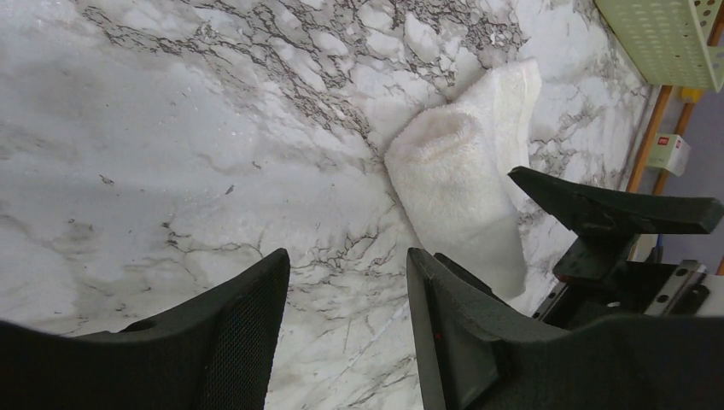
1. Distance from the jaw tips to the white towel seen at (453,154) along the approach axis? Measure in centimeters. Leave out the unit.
8.6
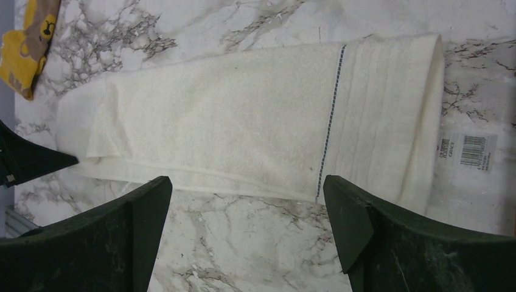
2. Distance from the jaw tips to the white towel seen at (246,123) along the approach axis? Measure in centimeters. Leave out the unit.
13.3
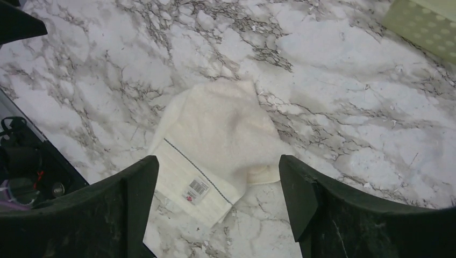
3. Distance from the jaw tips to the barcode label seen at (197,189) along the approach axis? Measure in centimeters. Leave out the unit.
7.8
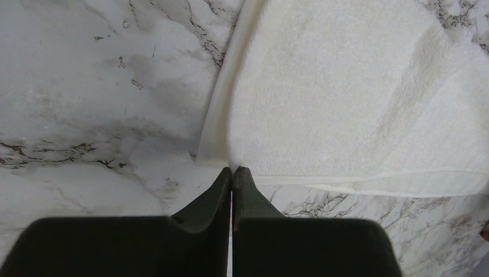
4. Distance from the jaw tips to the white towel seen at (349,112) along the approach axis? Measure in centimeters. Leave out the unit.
6.2
